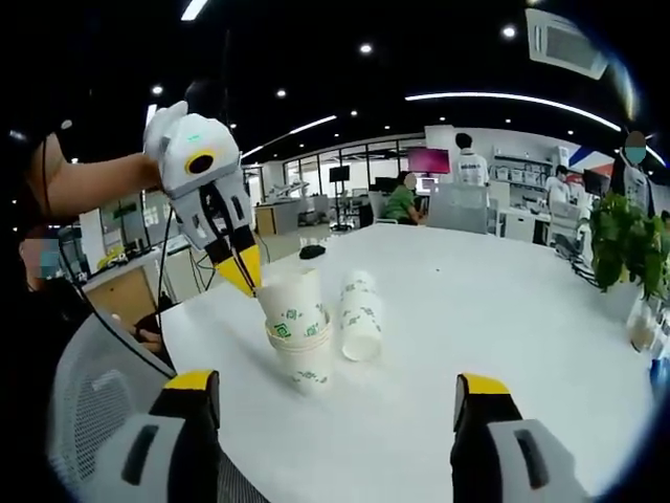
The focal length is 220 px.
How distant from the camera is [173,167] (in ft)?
0.432

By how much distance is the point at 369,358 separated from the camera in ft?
0.969

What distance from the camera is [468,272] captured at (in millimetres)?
538

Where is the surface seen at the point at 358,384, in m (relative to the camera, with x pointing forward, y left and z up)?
(0.257, -0.029, -0.148)

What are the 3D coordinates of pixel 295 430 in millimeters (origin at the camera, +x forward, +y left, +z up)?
(194, 45, -179)

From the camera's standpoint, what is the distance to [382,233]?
105.7 cm

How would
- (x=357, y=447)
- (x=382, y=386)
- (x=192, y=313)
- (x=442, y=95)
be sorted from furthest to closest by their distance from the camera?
(x=442, y=95), (x=192, y=313), (x=382, y=386), (x=357, y=447)

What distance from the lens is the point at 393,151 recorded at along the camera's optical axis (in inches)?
193.83

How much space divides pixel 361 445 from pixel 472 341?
0.239 metres

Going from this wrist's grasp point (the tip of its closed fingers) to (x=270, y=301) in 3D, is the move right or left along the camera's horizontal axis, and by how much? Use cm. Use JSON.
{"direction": "left", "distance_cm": 7.1}

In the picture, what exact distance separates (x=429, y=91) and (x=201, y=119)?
3926mm

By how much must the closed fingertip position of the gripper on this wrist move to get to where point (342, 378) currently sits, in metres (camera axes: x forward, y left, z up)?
(0.139, 0.003, -0.090)

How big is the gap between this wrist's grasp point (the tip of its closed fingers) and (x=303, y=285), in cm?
8.9

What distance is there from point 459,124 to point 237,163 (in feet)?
17.318

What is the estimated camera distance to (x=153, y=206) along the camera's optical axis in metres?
4.054

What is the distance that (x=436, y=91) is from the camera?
2390 millimetres

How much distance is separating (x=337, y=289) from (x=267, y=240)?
424.4cm

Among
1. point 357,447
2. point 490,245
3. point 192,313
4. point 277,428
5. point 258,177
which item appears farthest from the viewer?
point 258,177

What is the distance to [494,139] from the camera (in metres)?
3.189

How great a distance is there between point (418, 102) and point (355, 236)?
3.960m

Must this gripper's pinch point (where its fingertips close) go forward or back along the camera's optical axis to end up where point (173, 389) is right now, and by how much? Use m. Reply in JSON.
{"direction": "back", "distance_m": 0.062}

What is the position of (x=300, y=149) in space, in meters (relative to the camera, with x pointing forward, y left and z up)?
(5.261, 0.950, 3.220)

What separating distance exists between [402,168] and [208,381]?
18.911 feet

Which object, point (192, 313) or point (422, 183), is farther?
point (422, 183)

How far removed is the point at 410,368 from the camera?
0.269 metres

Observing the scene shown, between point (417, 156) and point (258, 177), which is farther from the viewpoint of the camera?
point (258, 177)

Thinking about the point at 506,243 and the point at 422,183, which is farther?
the point at 422,183
